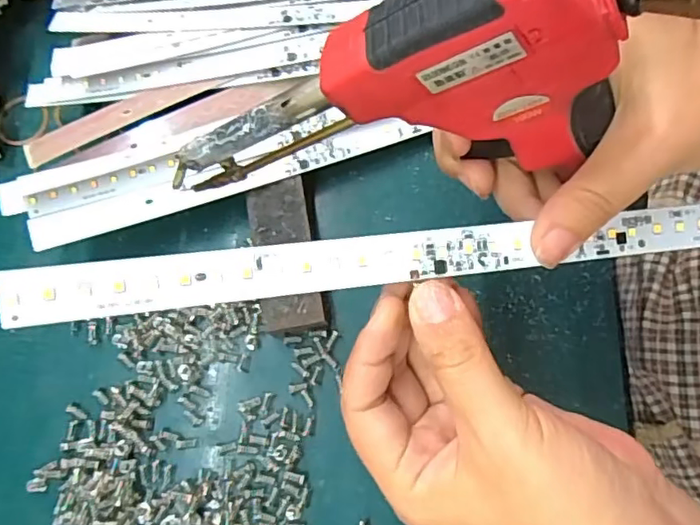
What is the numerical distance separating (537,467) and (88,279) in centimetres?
15.6

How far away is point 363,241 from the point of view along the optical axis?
0.206 m

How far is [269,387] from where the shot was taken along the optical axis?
1.016 feet

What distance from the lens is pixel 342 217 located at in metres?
0.331

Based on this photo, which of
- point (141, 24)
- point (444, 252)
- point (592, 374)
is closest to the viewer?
point (444, 252)

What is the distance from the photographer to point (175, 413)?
30.8 centimetres

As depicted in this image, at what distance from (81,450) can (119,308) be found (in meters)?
0.157

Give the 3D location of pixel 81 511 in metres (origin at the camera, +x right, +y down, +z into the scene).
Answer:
(-0.134, 0.124, 0.291)

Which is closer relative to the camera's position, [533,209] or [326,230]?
[533,209]

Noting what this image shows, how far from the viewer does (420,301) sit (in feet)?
0.674

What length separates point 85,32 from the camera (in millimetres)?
348

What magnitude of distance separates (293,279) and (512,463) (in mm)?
95

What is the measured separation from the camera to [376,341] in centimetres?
20.6

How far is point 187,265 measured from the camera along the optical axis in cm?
19.2

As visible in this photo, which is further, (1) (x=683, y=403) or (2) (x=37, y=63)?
(2) (x=37, y=63)

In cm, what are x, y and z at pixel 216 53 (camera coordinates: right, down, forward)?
(-7.6, -11.9, 33.2)

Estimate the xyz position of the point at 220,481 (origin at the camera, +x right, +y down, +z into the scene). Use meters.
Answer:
(-0.066, 0.112, 0.296)

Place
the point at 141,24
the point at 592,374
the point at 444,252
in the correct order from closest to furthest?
1. the point at 444,252
2. the point at 592,374
3. the point at 141,24

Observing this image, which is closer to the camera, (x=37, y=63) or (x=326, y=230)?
(x=326, y=230)

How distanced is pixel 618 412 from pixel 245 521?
0.645ft

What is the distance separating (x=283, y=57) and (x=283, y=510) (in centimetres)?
24.3

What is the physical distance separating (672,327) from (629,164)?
0.168 metres

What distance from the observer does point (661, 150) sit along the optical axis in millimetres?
194
